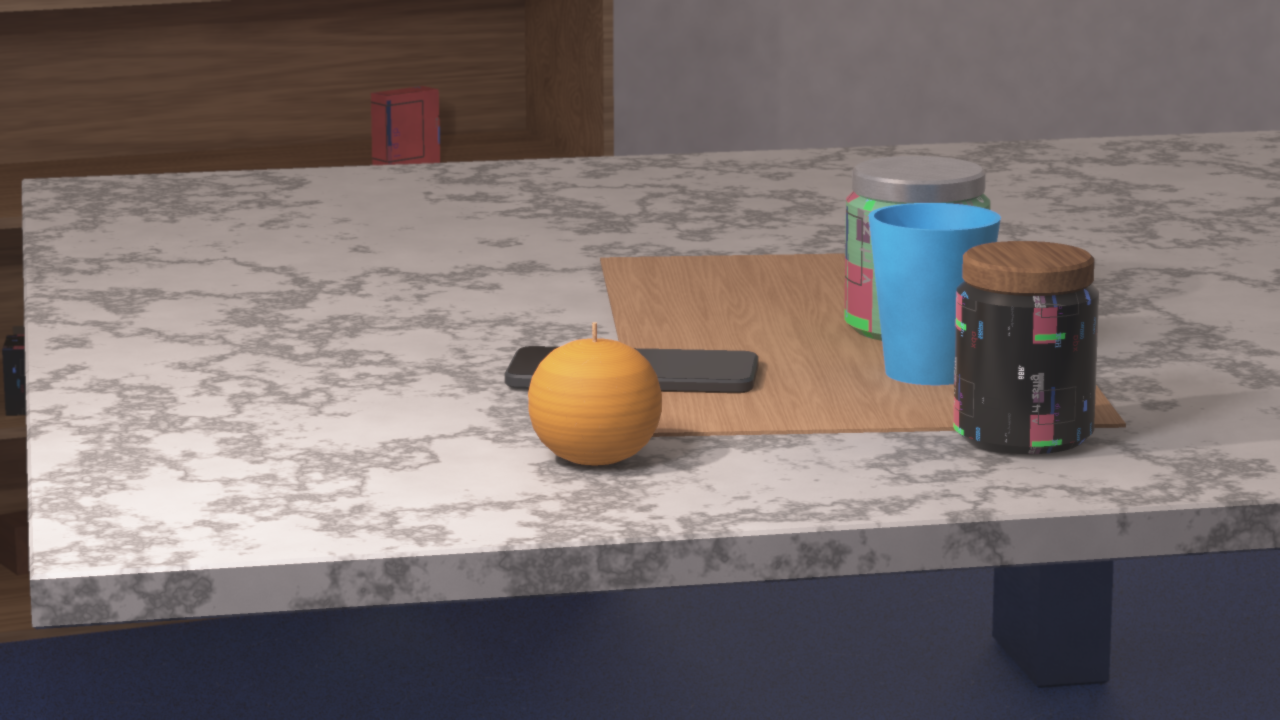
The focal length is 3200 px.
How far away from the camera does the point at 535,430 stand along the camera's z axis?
1690 mm

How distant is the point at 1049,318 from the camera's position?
1683mm

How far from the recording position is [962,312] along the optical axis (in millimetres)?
1708

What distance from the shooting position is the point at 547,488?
1.657 meters

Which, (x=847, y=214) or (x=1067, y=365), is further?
(x=847, y=214)

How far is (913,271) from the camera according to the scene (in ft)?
5.975

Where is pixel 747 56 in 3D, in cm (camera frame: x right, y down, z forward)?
(17.8, -50.4, 531.2)

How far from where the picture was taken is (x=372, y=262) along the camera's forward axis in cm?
216.2

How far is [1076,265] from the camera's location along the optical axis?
168.9cm

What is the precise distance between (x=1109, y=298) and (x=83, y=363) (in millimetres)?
653

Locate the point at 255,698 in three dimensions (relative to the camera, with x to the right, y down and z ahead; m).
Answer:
(-0.386, 0.339, 3.209)

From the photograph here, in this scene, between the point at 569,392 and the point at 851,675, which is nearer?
the point at 569,392

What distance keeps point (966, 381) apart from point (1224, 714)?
1.541 m

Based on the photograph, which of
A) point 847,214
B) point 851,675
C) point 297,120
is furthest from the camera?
point 297,120

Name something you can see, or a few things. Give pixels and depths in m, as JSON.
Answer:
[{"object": "cup", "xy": [923, 283], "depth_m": 1.822}]

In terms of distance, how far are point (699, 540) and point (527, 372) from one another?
288 millimetres

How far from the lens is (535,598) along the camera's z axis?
350.4 cm

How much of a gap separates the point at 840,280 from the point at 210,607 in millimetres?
672
